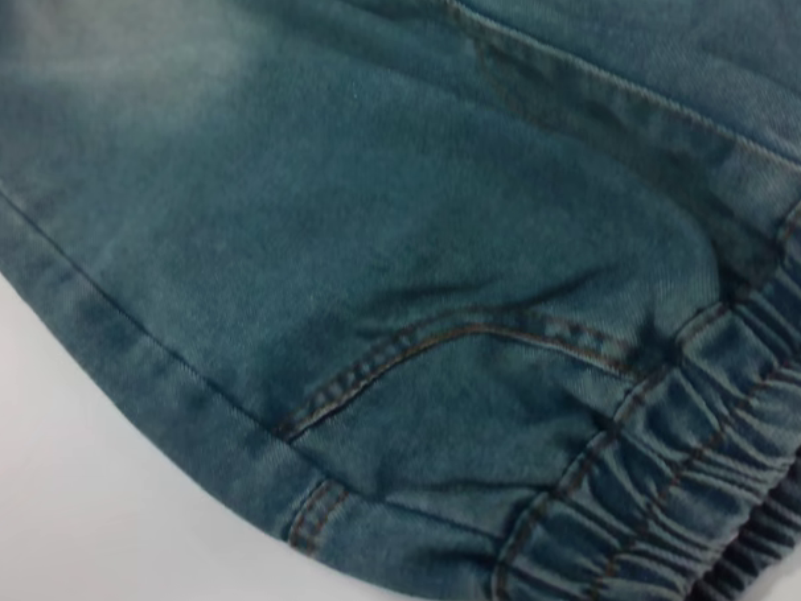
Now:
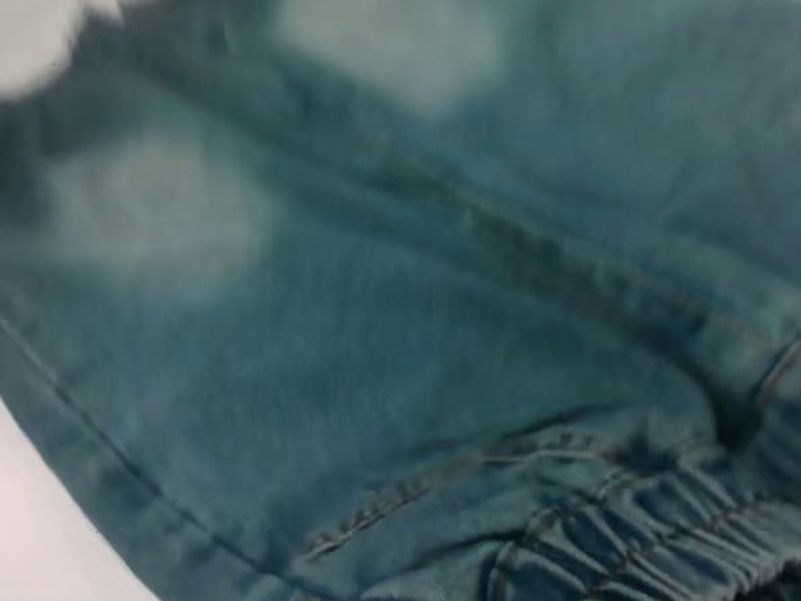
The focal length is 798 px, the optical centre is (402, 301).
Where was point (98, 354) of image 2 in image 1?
[68, 182]
